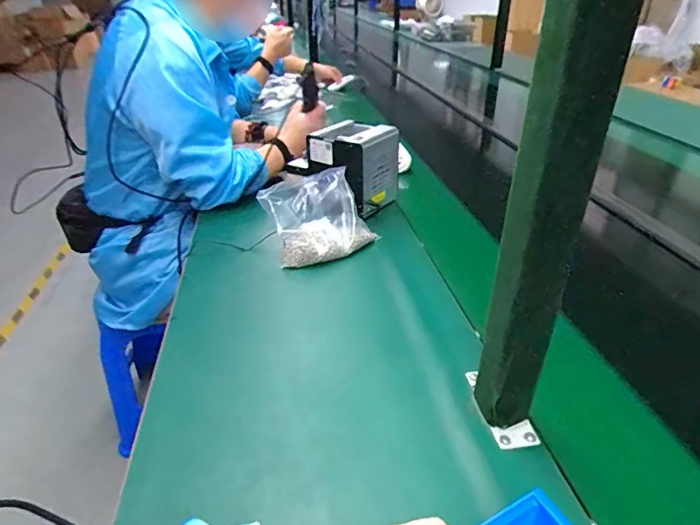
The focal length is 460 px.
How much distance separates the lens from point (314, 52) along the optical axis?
2.23 m

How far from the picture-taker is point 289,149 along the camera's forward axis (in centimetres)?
110.3

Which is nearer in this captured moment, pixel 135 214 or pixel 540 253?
pixel 540 253

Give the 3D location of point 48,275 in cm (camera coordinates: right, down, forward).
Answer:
(-118.7, 5.2, 183.2)

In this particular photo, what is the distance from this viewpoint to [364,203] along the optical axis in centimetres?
85.5

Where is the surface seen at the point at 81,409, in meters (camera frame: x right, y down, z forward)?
(-0.893, 0.489, 1.548)

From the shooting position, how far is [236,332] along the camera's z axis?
0.64 m

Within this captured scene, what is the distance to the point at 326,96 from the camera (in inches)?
68.95

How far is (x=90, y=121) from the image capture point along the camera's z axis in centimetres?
93.2

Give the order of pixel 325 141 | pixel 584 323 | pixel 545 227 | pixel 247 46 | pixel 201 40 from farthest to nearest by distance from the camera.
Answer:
pixel 247 46 → pixel 201 40 → pixel 325 141 → pixel 584 323 → pixel 545 227

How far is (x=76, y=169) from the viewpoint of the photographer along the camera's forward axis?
1.02 metres

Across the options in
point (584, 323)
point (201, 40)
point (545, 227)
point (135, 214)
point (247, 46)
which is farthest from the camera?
point (247, 46)

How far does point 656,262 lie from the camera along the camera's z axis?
0.65 meters

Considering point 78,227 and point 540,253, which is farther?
point 78,227

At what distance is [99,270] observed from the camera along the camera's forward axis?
41.01 inches

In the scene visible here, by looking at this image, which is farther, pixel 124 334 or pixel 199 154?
pixel 124 334

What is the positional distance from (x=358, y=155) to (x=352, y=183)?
48 mm

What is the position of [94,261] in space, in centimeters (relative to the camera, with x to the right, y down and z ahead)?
(-57.8, -0.2, 105.0)

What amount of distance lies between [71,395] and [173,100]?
1.21 meters

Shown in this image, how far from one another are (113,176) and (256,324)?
47.4 cm

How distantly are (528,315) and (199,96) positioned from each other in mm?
773

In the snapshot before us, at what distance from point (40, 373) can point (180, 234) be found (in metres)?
1.10

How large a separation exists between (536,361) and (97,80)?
0.90 m
